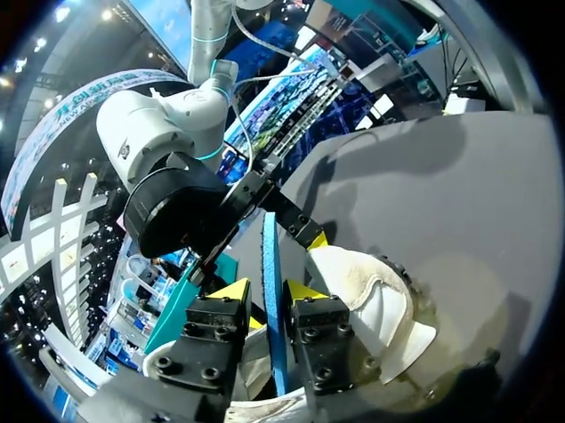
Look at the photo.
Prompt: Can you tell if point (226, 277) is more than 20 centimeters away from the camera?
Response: yes

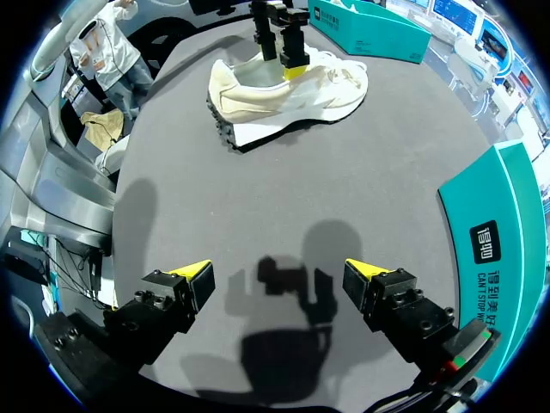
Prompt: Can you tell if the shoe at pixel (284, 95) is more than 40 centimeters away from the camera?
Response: no

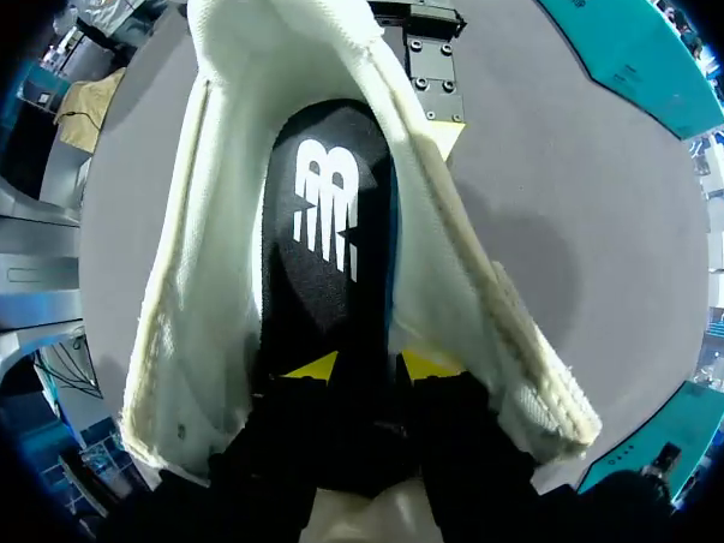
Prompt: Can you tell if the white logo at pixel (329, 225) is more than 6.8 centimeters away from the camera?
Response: yes

